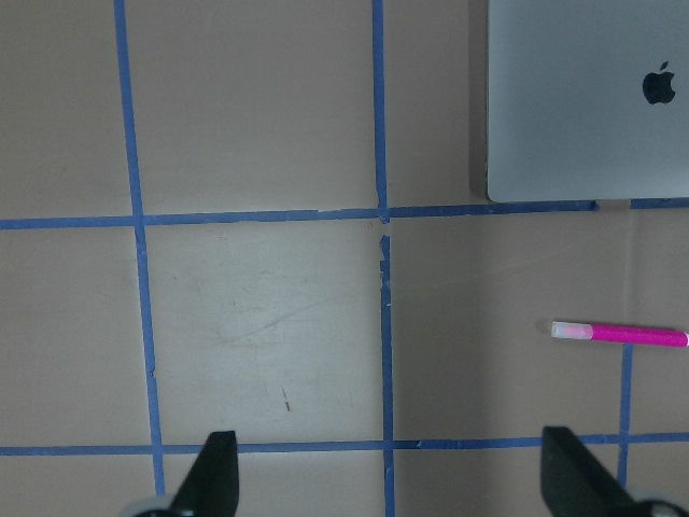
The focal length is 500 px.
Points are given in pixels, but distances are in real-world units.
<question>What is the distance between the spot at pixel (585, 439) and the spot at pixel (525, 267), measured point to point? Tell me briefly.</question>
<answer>It's about 19.2 cm.</answer>
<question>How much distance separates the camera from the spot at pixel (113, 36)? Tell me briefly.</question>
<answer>Somewhere near 47.0 cm.</answer>
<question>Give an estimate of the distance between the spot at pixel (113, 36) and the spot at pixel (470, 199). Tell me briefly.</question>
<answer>Around 37.3 cm.</answer>
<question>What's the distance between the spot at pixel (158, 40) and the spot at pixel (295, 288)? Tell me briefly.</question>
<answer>Close to 26.8 cm.</answer>
